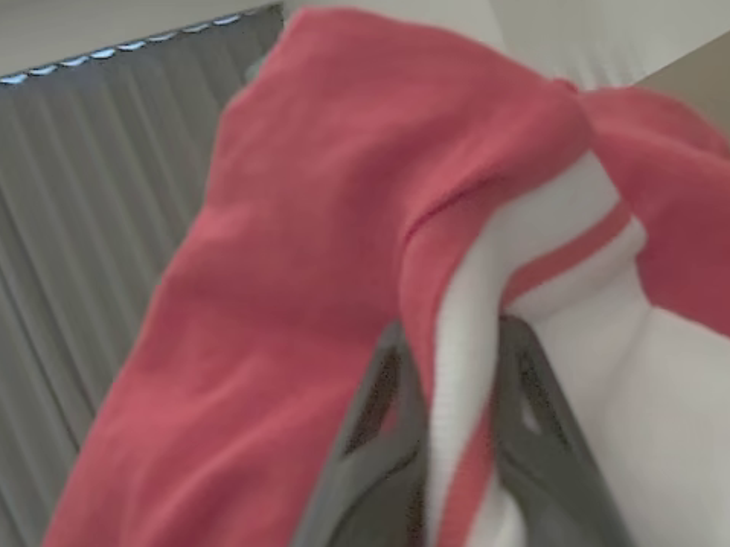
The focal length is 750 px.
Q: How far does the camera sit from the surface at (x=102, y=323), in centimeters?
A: Its depth is about 337.7 centimeters.
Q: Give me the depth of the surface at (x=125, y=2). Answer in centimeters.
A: It's about 348.2 centimeters away.
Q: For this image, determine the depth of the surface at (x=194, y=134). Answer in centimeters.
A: 351.5 centimeters, roughly.
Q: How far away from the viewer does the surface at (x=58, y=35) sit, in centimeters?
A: It's roughly 341.7 centimeters from the lens.
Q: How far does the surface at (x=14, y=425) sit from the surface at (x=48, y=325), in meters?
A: That's roughly 0.436 meters.
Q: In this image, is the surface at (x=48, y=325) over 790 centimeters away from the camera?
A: Nope.
